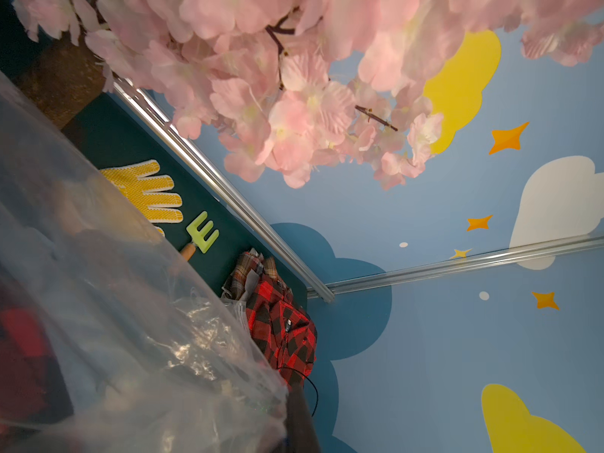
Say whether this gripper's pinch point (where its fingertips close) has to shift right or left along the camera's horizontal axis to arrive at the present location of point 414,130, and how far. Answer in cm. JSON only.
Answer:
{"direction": "right", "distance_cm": 9.7}

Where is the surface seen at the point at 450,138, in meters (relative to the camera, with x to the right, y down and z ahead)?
(0.288, -0.159, 0.515)

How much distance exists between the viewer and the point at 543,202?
2.089 feet

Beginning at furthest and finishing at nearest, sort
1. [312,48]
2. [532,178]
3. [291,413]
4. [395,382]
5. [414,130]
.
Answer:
[395,382] → [532,178] → [414,130] → [312,48] → [291,413]

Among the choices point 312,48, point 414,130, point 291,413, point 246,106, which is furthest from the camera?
point 414,130

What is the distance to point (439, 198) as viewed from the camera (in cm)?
63.9

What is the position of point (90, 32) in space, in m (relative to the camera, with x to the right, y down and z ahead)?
(-0.153, -0.131, 0.179)

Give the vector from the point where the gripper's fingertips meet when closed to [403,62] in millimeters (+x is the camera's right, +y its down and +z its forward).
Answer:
(46, -116, 13)

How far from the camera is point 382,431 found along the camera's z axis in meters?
0.742

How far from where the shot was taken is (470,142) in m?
0.522

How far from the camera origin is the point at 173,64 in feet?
0.459

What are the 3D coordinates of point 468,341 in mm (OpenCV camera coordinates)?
(490, 320, 764)

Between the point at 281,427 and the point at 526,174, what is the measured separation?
0.720 m

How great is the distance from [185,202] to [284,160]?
1.563 feet

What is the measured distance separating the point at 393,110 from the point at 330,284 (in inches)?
33.21

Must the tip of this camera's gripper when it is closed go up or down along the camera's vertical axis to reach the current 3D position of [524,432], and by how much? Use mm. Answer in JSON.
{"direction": "down", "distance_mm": 416}

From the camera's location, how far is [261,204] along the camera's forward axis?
2.252ft

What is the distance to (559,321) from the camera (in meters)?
0.702

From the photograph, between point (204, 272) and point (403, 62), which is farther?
point (204, 272)

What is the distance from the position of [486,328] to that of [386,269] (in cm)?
31.5

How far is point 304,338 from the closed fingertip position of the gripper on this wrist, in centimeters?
64.2

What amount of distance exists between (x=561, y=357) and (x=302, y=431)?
927 mm

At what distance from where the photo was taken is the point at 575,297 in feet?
2.338

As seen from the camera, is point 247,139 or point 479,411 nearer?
point 247,139

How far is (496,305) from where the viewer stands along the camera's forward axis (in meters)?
0.780

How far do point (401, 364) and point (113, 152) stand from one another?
921 millimetres

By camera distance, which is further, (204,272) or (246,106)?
(204,272)
